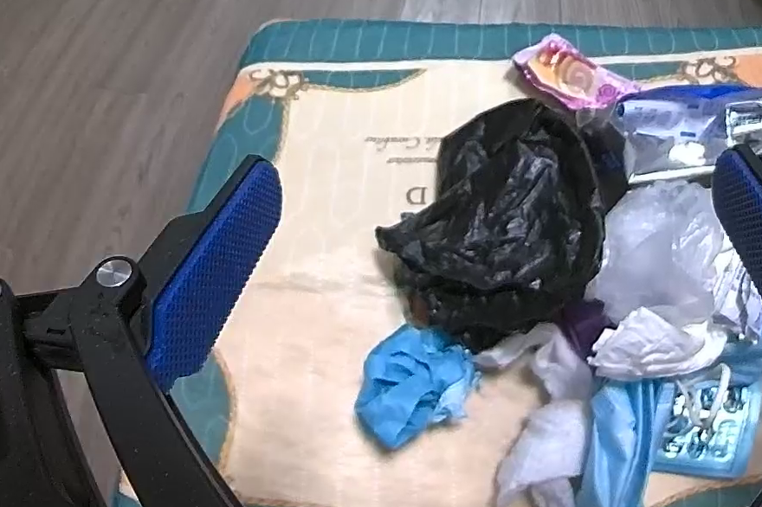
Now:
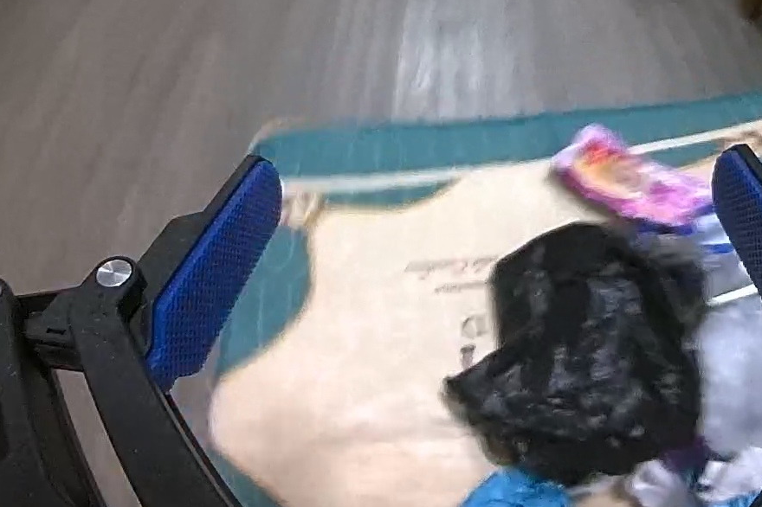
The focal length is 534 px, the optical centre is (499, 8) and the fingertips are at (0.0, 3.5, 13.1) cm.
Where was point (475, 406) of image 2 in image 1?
[397, 251]
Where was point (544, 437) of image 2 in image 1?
[453, 287]
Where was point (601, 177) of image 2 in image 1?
[556, 78]
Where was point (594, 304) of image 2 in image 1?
[518, 167]
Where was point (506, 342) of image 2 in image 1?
[437, 201]
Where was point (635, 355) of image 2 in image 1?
[547, 216]
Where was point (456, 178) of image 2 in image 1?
[423, 69]
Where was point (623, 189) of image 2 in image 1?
[576, 89]
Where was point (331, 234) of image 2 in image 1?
[304, 108]
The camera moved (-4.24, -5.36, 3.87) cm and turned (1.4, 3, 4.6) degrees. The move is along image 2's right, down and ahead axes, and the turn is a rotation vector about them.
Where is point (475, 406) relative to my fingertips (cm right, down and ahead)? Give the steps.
Same point in image 1: (397, 251)
Lens distortion: too large to triangulate
Estimated depth ≈ 20.1 cm
Right of the camera ≈ -1.1 cm
Down from the camera ≈ 18.8 cm
Offset = (right, down, depth) − fingertips = (-1.1, 18.8, 20.1) − (0.0, 3.5, 13.1) = (-1.1, 15.3, 7.0) cm
Between the fingers? no
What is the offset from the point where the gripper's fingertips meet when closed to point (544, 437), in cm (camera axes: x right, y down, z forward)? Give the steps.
Same point in image 1: (453, 287)
Lens distortion: too large to triangulate
Estimated depth ≈ 18.0 cm
Right of the camera ≈ 2.0 cm
Down from the camera ≈ 19.1 cm
Offset = (right, down, depth) − fingertips = (2.0, 19.1, 18.0) − (0.0, 3.5, 13.1) = (2.0, 15.6, 4.9) cm
Between the fingers? no
